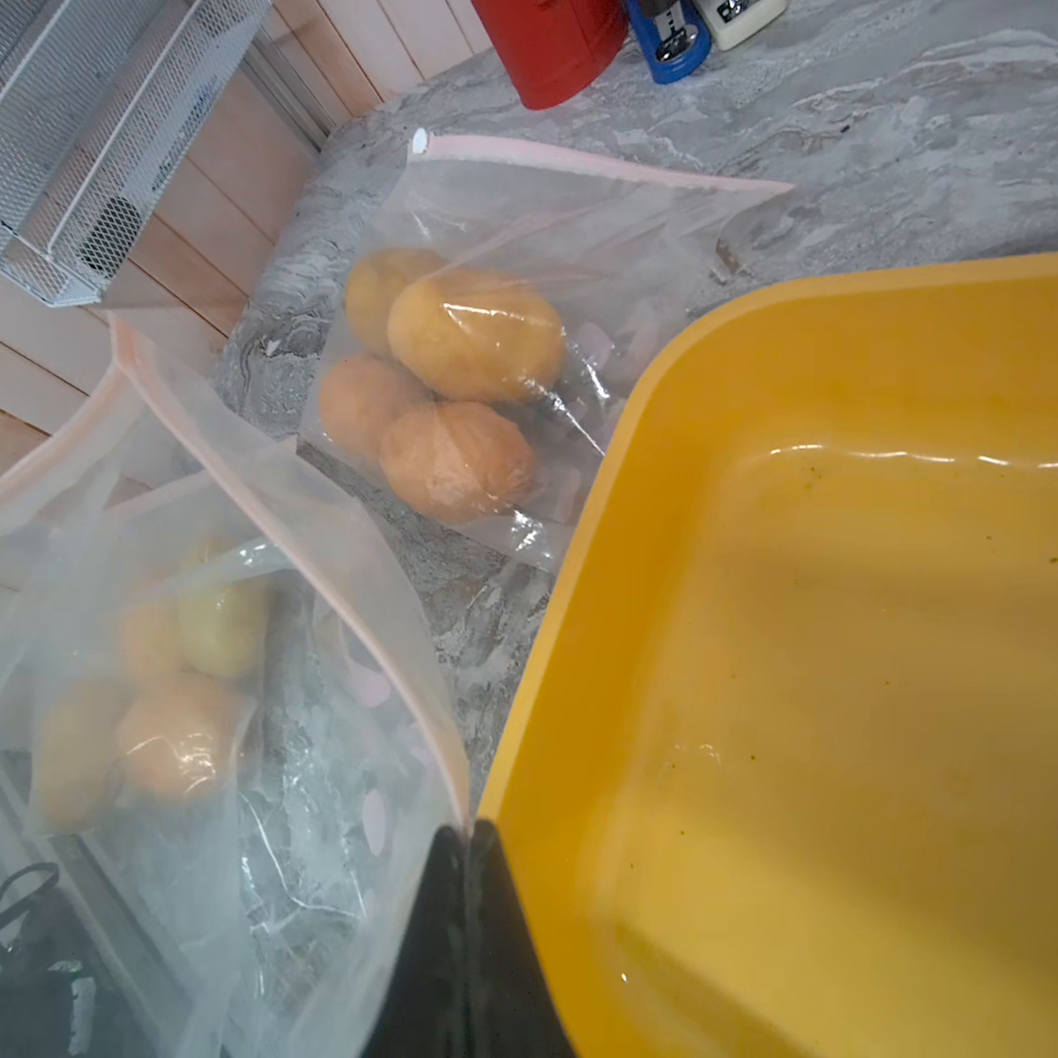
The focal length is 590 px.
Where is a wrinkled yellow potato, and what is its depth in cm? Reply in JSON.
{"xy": [477, 336], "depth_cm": 29.4}
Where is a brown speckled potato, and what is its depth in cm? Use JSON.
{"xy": [453, 453], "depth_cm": 29.5}
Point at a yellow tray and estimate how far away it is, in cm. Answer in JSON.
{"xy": [918, 784], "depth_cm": 18.4}
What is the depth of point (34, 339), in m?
0.576
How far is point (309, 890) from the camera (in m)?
0.300
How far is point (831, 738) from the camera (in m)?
0.201
